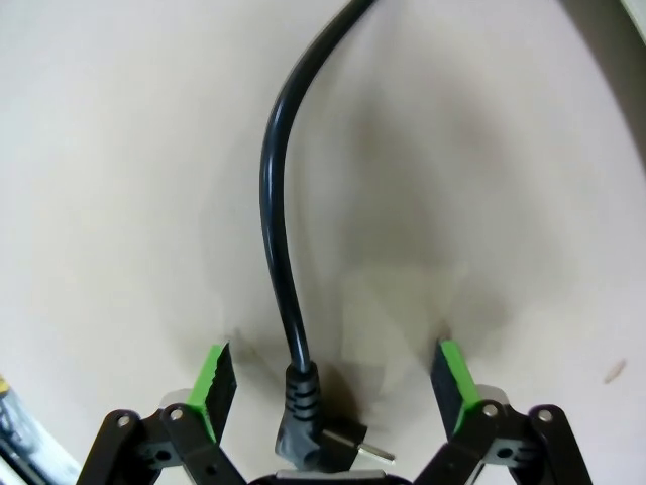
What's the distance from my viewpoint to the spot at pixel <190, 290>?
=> The photo places the spot at pixel <190, 290> at a depth of 145 millimeters.
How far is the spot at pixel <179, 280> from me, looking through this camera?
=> From the look of it, the spot at pixel <179, 280> is 144 millimeters from the camera.
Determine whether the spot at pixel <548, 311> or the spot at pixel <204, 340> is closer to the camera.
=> Looking at the spot at pixel <548, 311> and the spot at pixel <204, 340>, what sits nearer the lens is the spot at pixel <548, 311>.
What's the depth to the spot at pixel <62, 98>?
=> The range from the camera to the spot at pixel <62, 98> is 124 millimeters.
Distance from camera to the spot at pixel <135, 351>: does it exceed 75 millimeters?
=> Yep.
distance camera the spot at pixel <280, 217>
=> Measured from the camera, the spot at pixel <280, 217> is 116 millimeters away.
